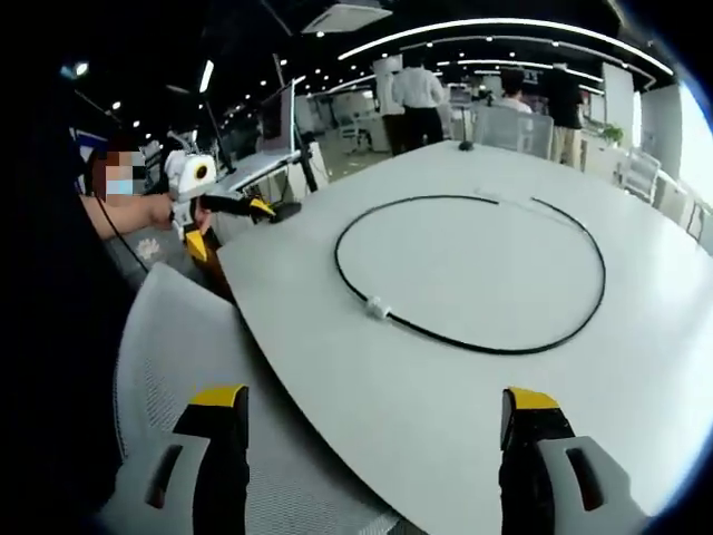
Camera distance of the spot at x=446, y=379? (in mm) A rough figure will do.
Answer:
219 millimetres
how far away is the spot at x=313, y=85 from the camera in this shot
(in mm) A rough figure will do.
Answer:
4044 millimetres
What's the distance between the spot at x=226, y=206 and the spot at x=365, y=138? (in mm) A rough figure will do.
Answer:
4504 millimetres
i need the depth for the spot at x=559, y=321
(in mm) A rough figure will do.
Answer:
225 millimetres
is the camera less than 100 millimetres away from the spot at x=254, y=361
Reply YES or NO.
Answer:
NO
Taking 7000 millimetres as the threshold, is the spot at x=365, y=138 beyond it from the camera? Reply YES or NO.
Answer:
NO
